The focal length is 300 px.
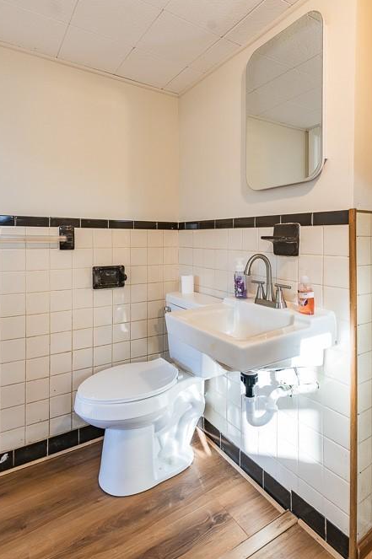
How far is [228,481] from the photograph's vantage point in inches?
61.2

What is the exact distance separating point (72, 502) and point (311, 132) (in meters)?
1.91

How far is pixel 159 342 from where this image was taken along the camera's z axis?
201 cm

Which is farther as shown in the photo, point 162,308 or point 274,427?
point 162,308

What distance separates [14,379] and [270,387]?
127 cm

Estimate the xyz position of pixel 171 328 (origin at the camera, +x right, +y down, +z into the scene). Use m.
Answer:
(-0.06, 0.20, 1.29)

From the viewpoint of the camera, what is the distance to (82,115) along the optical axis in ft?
5.32

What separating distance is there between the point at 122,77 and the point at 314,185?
1297 mm

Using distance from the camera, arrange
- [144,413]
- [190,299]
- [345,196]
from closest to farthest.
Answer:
[345,196], [144,413], [190,299]

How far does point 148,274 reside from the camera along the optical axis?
1.92m

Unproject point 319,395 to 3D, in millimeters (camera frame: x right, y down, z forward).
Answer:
(528, 459, 1244)

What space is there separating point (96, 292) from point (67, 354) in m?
0.37

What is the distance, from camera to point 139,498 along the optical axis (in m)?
1.44

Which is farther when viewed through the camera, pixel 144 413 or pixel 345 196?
pixel 144 413

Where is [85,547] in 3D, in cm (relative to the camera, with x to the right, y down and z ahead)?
(-39, 104, 123)

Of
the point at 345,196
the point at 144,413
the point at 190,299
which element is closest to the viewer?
the point at 345,196

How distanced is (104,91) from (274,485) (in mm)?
2218

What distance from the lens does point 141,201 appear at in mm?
1861

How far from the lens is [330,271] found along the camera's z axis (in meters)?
1.15

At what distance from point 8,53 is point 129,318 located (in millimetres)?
1520

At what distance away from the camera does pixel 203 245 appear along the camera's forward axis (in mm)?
1822

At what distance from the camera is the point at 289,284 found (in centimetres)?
132
